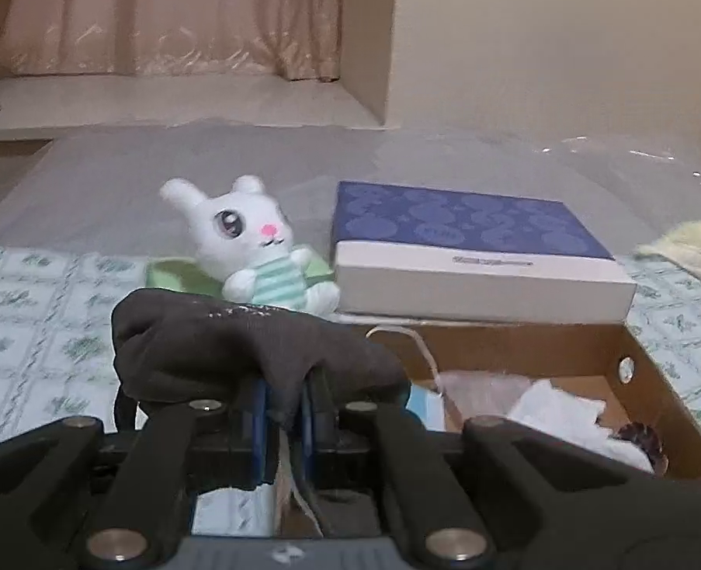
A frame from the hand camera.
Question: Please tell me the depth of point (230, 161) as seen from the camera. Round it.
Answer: 41 inches

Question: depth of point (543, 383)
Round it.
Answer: 19 inches

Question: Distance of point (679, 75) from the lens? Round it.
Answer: 59 inches

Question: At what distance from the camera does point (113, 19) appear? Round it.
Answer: 70 inches

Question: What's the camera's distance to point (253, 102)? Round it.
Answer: 62 inches

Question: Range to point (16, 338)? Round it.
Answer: 20 inches

